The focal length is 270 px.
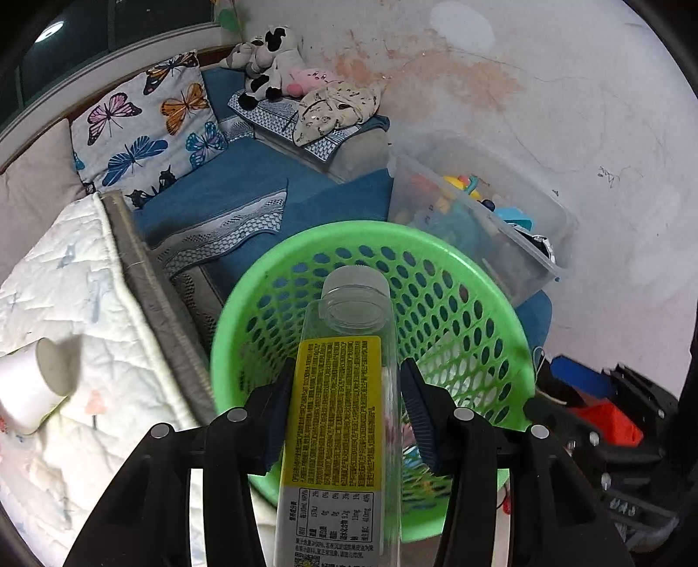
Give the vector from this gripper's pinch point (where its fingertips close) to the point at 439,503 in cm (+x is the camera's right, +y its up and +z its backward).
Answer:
(6.9, -12.1, -1.8)

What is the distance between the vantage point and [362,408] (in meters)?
0.090

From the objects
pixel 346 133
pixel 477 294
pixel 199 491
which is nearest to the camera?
pixel 199 491

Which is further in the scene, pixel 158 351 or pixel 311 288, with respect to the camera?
pixel 311 288

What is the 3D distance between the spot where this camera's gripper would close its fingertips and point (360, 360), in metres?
0.028

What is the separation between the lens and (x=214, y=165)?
2.705ft

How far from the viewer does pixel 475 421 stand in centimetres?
7.1

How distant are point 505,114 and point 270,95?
79.7 cm

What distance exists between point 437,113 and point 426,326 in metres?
0.671

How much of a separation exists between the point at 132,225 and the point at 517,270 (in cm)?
63.2

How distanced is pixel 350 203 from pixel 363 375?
2.293ft

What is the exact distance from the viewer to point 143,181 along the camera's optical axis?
0.660m

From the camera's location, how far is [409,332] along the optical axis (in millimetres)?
348

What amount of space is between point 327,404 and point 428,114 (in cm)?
84.2

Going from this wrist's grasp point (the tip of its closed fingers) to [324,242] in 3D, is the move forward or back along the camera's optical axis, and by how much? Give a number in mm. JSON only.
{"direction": "forward", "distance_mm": 106}

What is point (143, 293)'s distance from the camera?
0.197 metres

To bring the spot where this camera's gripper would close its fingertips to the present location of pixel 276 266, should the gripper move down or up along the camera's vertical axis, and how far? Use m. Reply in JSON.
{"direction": "up", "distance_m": 0.059}

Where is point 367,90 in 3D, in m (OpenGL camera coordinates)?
(0.065, 0.686, -0.697)

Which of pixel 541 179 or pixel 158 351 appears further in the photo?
pixel 541 179

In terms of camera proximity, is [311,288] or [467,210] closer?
[311,288]

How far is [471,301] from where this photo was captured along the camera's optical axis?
0.259m

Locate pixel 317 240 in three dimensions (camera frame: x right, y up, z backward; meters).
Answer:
(-0.026, 0.049, -0.230)

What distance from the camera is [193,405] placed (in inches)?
6.03

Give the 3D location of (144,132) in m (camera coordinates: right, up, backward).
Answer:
(-0.684, 0.554, -0.578)

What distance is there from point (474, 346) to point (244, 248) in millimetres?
541

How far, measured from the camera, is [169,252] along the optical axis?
0.589 m

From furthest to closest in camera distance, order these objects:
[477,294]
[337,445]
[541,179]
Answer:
[541,179], [477,294], [337,445]
